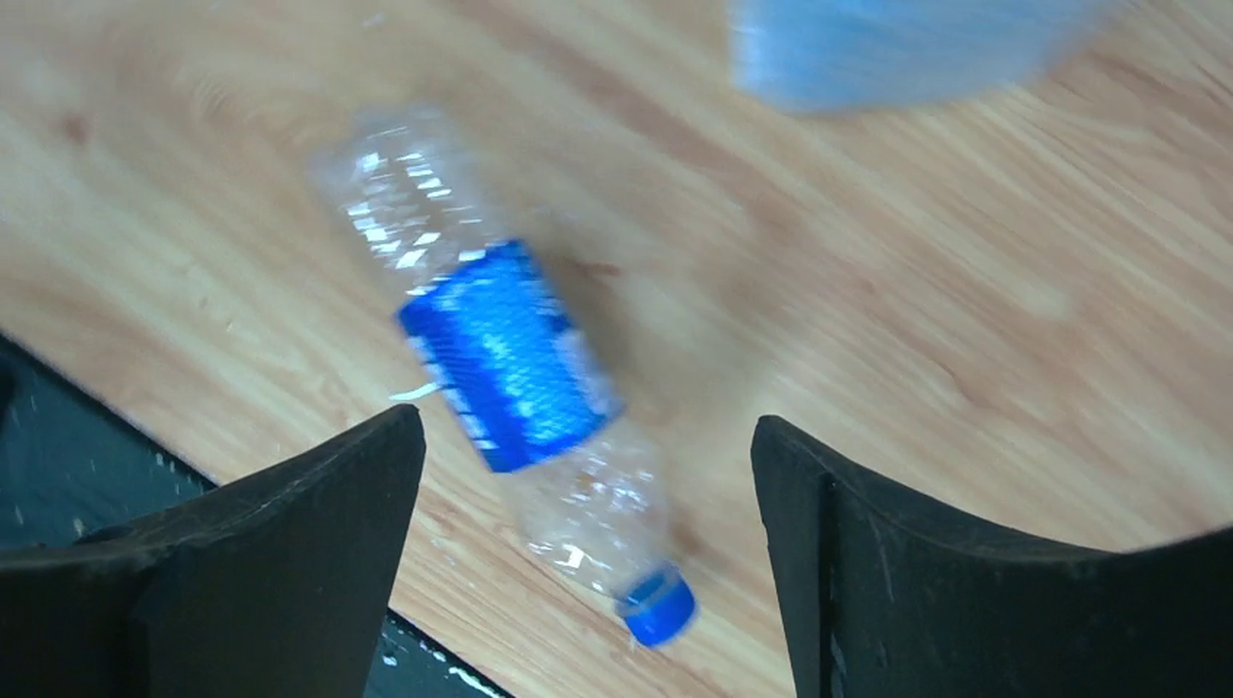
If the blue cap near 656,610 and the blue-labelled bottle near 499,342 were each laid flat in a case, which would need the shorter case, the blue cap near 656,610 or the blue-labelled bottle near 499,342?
the blue cap
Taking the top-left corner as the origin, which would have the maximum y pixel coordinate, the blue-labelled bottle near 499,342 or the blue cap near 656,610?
the blue cap
